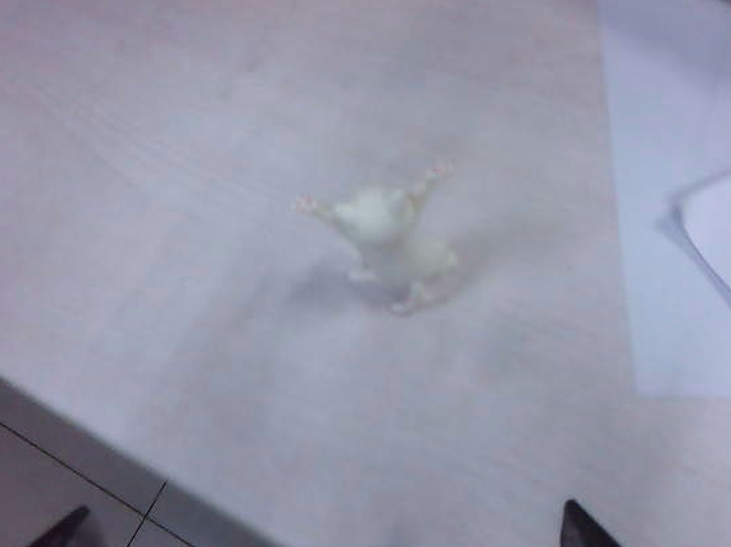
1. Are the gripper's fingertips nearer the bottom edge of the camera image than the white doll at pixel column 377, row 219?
yes
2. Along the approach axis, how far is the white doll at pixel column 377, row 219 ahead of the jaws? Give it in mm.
81
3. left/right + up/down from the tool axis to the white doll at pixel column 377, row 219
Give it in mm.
4 right, 11 up
